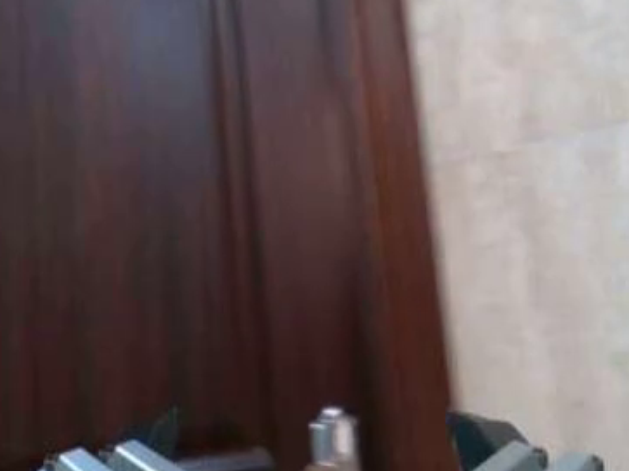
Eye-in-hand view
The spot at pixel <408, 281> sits 21.2 inches from the camera.
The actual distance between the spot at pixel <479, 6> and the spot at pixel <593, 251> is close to 8.4 inches.
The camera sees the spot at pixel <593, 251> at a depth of 21.4 inches.
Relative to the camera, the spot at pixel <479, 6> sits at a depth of 22.8 inches.
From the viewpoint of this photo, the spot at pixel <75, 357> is 26.8 inches away.
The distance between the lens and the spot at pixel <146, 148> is 27.6 inches.
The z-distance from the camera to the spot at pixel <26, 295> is 27.3 inches.
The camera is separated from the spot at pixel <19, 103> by 28.5 inches.
